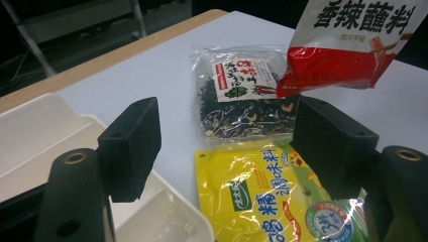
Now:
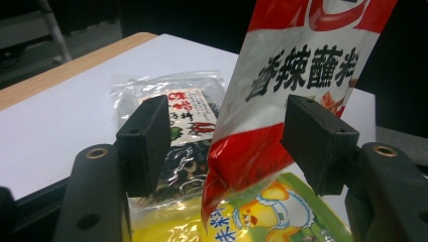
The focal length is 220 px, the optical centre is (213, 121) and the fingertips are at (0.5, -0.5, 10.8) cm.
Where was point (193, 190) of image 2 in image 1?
[252, 134]
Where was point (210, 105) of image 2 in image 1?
[272, 74]
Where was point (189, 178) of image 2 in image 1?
[250, 125]
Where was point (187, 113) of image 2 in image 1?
[252, 77]
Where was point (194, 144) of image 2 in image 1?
[256, 101]
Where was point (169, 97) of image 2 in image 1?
[237, 64]
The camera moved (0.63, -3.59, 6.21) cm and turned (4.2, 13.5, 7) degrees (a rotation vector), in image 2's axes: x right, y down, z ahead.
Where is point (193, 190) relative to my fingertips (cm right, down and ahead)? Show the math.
In image 1: (252, 134)
Lens distortion: small
Without the rotation = (252, 134) rotated by (-4.2, -13.5, -7) degrees = (202, 148)
Parallax in y = 148 − 190 = -42 px
Pixels from centre = 148 − 121 = 27 px
Depth = (focal length × move down − pixels from centre × move ahead) ÷ parallax = (220 × (-3.59) − 27 × 6.21) ÷ (-42) = (-789.8 − 167.67) ÷ (-42) = -957.47 ÷ (-42) = 22.8 cm
Right of the camera = (x − centre x) × depth ÷ focal length = (193 − 213) × 22.8 ÷ 220 = -2.1 cm
Down from the camera = (y − centre y) × depth ÷ focal length = (190 − 121) × 22.8 ÷ 220 = 7.2 cm
From the fingertips = (right, down, depth) − fingertips = (-2.1, 7.2, 22.8) − (0.5, -0.5, 10.8) = (-2.6, 7.7, 12.0) cm
Would the fingertips close on that exact spot? no
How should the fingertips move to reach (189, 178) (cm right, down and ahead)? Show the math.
In image 1: (250, 125)
Lens distortion: small
Without the rotation = (250, 125) rotated by (-4.2, -13.5, -7) degrees = (199, 140)
Parallax in y = 140 − 178 = -38 px
Pixels from centre = 140 − 121 = 19 px
Depth = (focal length × move down − pixels from centre × move ahead) ÷ parallax = (220 × (-3.59) − 19 × 6.21) ÷ (-38) = (-789.8 − 117.99) ÷ (-38) = -907.79 ÷ (-38) = 23.9 cm
Right of the camera = (x − centre x) × depth ÷ focal length = (189 − 213) × 23.9 ÷ 220 = -2.6 cm
Down from the camera = (y − centre y) × depth ÷ focal length = (178 − 121) × 23.9 ÷ 220 = 6.2 cm
From the fingertips = (right, down, depth) − fingertips = (-2.6, 6.2, 23.9) − (0.5, -0.5, 10.8) = (-3.1, 6.7, 13.1) cm
Would the fingertips close on that exact spot? no
